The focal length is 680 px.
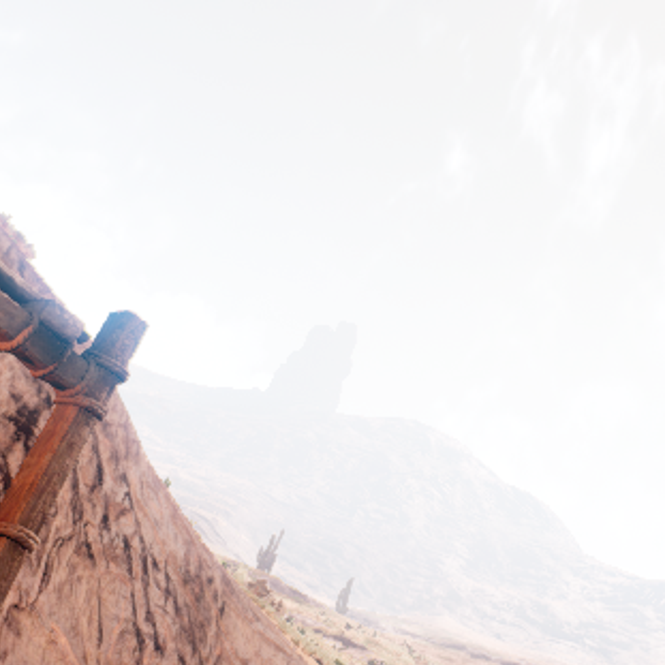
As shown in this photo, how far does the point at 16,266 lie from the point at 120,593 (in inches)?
182

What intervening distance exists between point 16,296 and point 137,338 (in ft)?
2.65

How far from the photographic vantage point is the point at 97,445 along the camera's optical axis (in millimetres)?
9020

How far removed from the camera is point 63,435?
4.75m

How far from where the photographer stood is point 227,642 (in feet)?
29.7

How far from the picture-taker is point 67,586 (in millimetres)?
7502

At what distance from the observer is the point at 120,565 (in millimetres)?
8258

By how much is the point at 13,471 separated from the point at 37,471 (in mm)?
3385

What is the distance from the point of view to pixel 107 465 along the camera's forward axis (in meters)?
9.01

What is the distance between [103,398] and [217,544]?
77283 mm

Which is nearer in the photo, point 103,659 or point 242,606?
point 103,659

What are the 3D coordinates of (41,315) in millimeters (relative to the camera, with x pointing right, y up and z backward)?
(-1760, 110, -4631)

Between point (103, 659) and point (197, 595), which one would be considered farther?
point (197, 595)

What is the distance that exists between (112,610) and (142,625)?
411mm

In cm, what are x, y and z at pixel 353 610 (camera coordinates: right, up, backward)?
(295, -2922, -7291)

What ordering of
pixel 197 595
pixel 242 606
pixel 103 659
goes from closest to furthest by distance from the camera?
pixel 103 659 → pixel 197 595 → pixel 242 606

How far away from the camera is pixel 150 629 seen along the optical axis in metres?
8.08

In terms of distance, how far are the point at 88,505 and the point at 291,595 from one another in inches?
1865

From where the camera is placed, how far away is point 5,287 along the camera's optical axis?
478 cm

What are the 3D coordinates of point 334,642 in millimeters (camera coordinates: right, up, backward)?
(501, -17031, -38298)

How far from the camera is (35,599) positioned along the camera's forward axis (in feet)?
23.0

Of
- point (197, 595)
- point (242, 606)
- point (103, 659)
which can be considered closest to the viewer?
point (103, 659)
